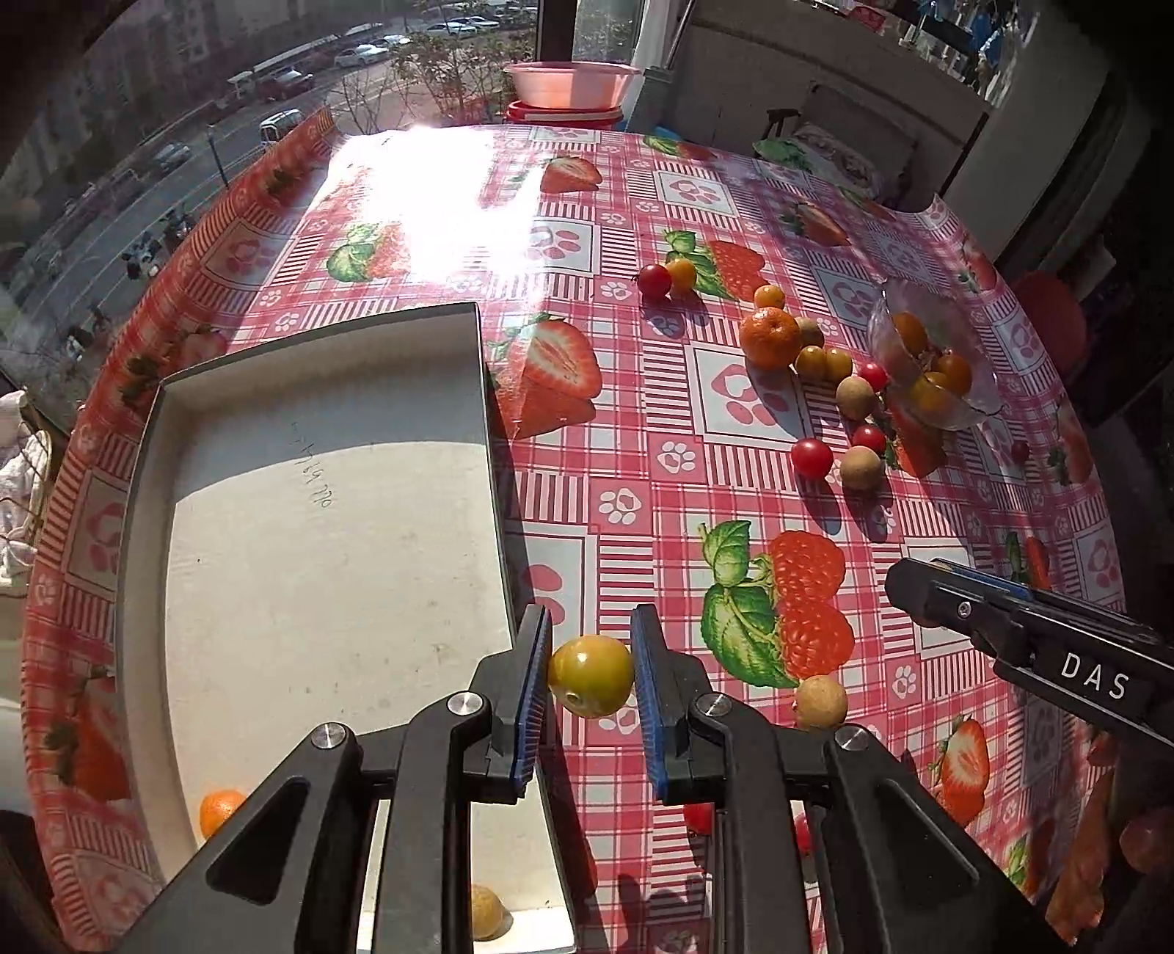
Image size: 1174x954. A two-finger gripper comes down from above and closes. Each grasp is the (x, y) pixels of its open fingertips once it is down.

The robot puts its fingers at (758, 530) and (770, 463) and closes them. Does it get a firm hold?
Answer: No

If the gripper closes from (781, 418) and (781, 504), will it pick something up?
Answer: No

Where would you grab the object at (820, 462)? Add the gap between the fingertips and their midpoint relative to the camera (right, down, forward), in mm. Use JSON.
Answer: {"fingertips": [[803, 497], [807, 436]], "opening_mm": 40, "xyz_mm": [117, -20, 227]}

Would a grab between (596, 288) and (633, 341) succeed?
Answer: No

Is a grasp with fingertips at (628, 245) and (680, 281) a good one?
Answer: No

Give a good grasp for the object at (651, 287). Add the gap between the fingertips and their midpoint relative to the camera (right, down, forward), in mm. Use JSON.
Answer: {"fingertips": [[610, 265], [718, 309]], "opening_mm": 77, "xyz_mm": [47, -141, 269]}

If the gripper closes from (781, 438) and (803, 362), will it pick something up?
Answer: No

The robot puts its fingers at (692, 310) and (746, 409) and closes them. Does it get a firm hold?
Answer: No

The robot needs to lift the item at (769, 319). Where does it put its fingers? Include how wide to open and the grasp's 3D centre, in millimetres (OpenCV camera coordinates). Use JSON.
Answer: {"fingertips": [[736, 318], [791, 384]], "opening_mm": 56, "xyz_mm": [104, -93, 252]}

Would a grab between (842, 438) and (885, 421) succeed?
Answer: No

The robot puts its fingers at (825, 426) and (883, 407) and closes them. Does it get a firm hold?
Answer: No

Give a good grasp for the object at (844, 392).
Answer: [[823, 385], [875, 426]]

